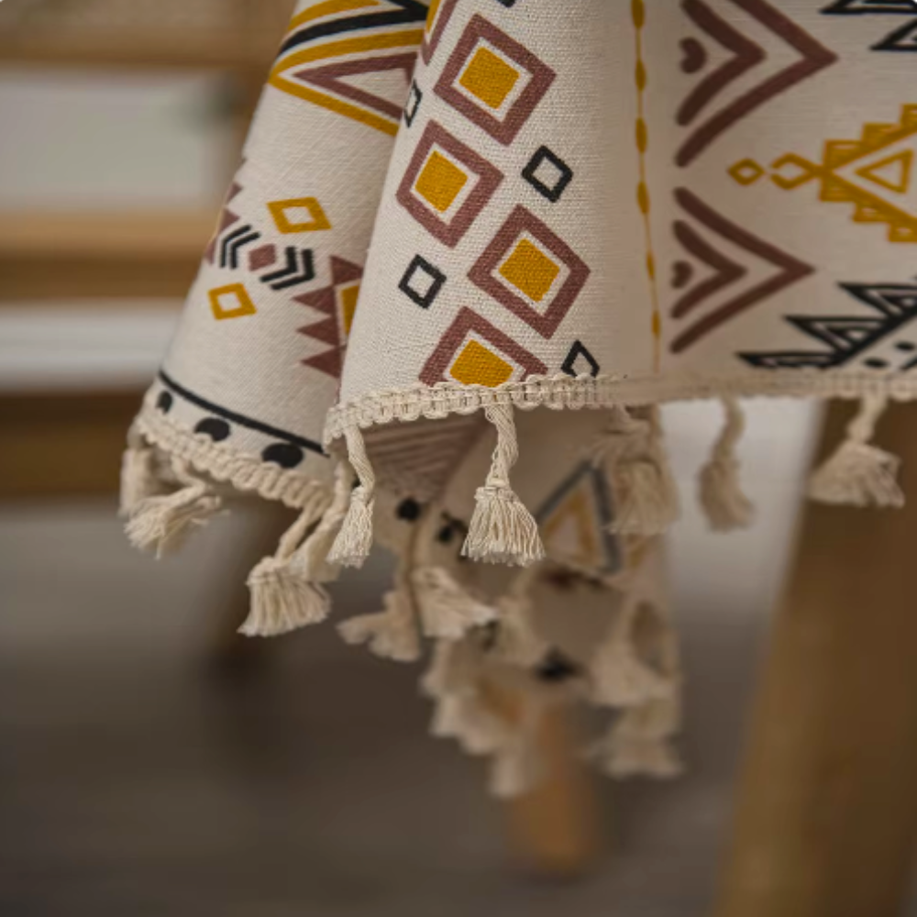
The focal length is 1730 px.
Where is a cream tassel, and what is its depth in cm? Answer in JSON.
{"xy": [502, 505], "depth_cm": 58.1}
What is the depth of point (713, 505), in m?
0.710
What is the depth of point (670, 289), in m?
0.666
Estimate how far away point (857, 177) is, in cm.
65.5
